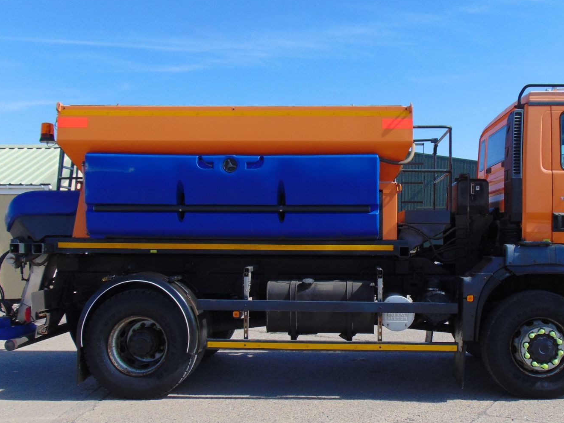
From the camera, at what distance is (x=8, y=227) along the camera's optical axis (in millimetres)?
6443

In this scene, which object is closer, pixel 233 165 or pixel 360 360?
pixel 233 165

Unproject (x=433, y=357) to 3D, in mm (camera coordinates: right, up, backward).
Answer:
(2006, -1934, -7398)

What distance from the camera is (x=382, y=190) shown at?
5.80m

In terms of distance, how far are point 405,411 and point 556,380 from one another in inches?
60.8

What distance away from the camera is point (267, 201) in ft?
18.5

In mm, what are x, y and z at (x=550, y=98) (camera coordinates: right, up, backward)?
(2662, 1126, -5536)

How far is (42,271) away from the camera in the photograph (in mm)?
6276

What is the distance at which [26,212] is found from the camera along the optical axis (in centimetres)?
635

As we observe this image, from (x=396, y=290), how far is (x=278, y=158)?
192 centimetres

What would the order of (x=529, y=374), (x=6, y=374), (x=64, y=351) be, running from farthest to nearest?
(x=64, y=351) → (x=6, y=374) → (x=529, y=374)

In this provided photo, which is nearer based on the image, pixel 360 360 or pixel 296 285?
pixel 296 285

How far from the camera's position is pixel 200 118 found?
5.73 metres

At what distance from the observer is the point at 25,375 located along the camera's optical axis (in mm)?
6818

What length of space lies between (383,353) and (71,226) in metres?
4.29

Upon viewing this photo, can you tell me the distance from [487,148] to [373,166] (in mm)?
2089

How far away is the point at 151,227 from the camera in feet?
19.2

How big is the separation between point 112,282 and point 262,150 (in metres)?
1.97

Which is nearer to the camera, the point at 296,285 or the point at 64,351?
the point at 296,285

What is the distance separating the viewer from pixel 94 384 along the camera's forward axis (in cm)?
638

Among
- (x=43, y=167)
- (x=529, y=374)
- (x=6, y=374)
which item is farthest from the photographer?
(x=43, y=167)

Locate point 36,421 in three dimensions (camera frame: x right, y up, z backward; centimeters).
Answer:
(-212, -182, -512)

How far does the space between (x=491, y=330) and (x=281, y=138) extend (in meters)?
2.74
